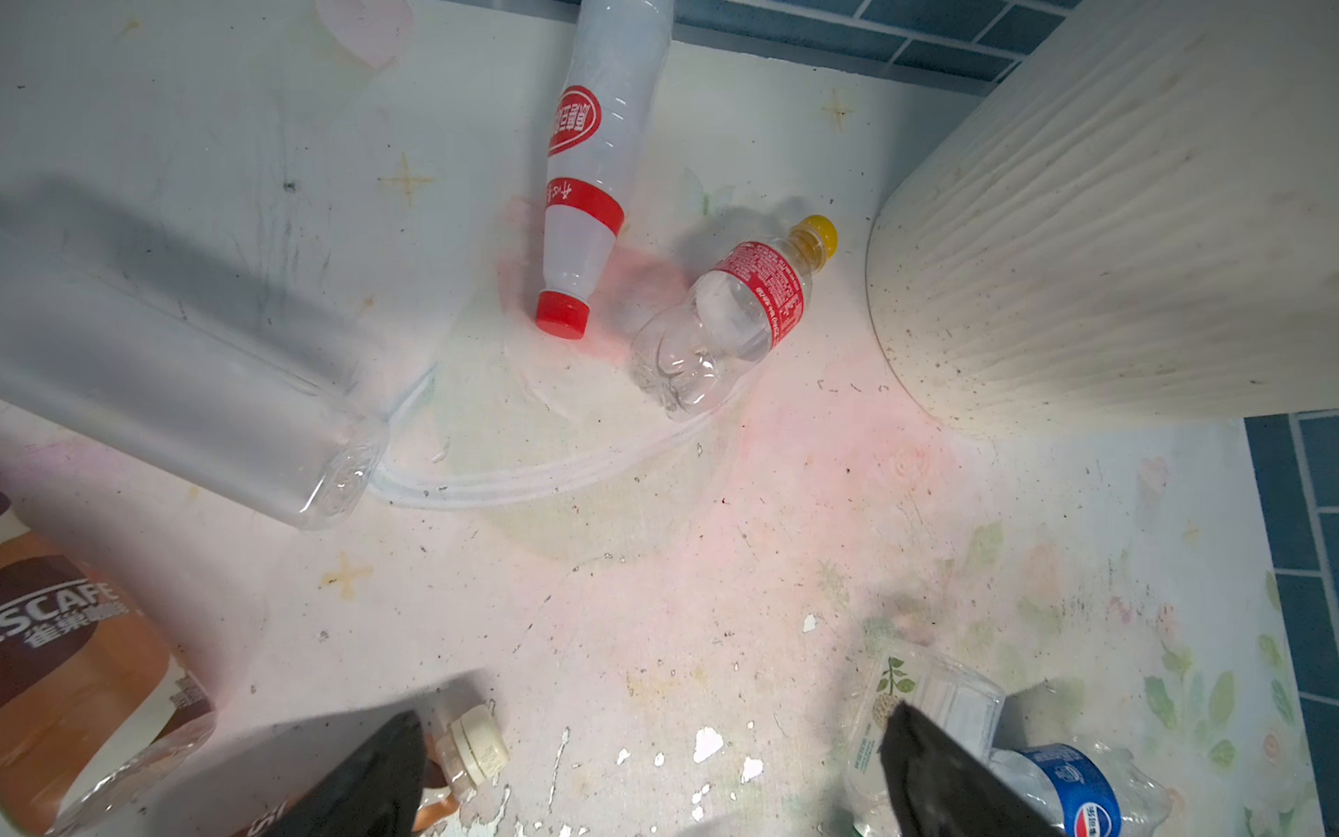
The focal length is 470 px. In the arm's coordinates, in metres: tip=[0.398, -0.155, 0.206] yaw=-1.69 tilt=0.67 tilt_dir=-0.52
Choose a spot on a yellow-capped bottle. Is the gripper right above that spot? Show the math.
Yellow-capped bottle: pixel (699, 344)
Spot straight below the gripper: (558, 586)
Gap right in the picture ≈ 0.077 m
Gap up in the picture ≈ 0.134 m
Picture right, in the arm's axes = (cos(yaw), sin(yaw)) = (cos(-1.69), sin(-1.69)) = (-0.119, -0.993)
Picture up, in the arm's axes = (-sin(yaw), cos(yaw)) = (0.993, -0.119)
Move = gap right × picture right + gap up × picture up = 0.077 × (-0.119, -0.993) + 0.134 × (0.993, -0.119) = (0.124, -0.092) m
Target = tip + move = (0.398, -0.155) + (0.124, -0.092) = (0.522, -0.247) m
Distance to move = √(0.124² + (-0.092)²) = 0.154 m
Lined up (within 0.02 m)? 0.154 ≥ 0.02, so no
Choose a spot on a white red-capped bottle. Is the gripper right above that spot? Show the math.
White red-capped bottle: pixel (621, 47)
Spot straight below the gripper: (558, 586)
Gap right in the picture ≈ 0.024 m
Gap up in the picture ≈ 0.291 m
Picture right, in the arm's axes = (cos(yaw), sin(yaw)) = (cos(-1.69), sin(-1.69)) = (-0.119, -0.993)
Picture up, in the arm's axes = (-sin(yaw), cos(yaw)) = (0.993, -0.119)
Move = gap right × picture right + gap up × picture up = 0.024 × (-0.119, -0.993) + 0.291 × (0.993, -0.119) = (0.286, -0.058) m
Target = tip + move = (0.398, -0.155) + (0.286, -0.058) = (0.684, -0.213) m
Distance to move = √(0.286² + (-0.058)²) = 0.292 m
Lined up (within 0.02 m)? 0.292 ≥ 0.02, so no
